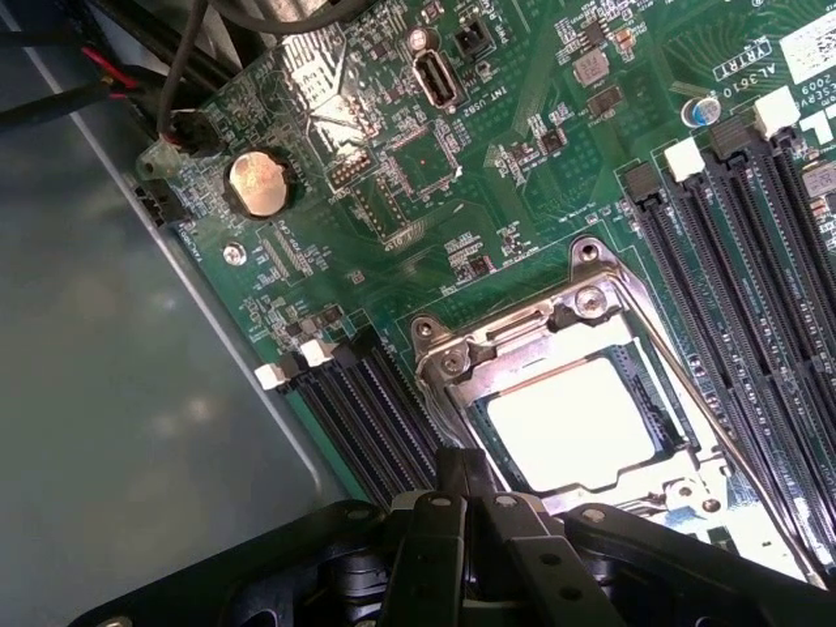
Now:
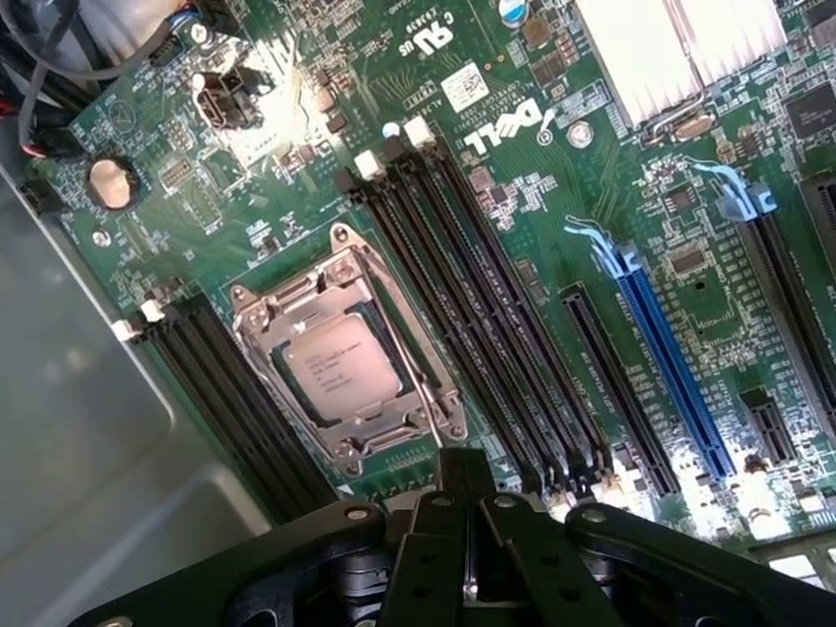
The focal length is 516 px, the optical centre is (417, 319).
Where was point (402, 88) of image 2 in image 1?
[716, 48]
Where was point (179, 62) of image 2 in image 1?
[373, 15]
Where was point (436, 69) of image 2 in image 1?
[778, 20]
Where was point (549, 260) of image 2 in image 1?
out of view
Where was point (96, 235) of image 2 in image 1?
[227, 251]
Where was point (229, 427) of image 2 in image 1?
[390, 494]
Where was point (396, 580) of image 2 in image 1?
on the gripper
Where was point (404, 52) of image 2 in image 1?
out of view
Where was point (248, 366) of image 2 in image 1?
[427, 420]
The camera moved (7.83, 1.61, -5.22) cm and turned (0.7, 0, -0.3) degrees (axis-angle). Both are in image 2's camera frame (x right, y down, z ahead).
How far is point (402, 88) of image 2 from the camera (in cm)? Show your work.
In image 1: (716, 48)
Lens distortion: small
Without the rotation = (716, 48) rotated by (-0.7, 0, 0.3) degrees = (716, 58)
Parallax in x = 716 - 402 = 314 px
Pixels from centre = 716 - 417 = 299 px
Depth = (focal length * move right - pixels from centre * move ahead) / parallax = (516 * 7.83 - 299 * (-5.22)) / 314 = (4040.28 - (-1560.78)) / 314 = 5601.06 / 314 = 17.8 cm
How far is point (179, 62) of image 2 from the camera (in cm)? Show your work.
In image 1: (373, 15)
Lens distortion: small
Without the rotation = (373, 15) rotated by (-0.7, 0, 0.3) degrees = (375, 23)
Parallax in x = 375 - 179 = 196 px
Pixels from centre = 375 - 417 = -42 px
Depth = (focal length * move right - pixels from centre * move ahead) / parallax = (516 * 7.83 - (-42) * (-5.22)) / 196 = (4040.28 - 219.24) / 196 = 3821.04 / 196 = 19.5 cm
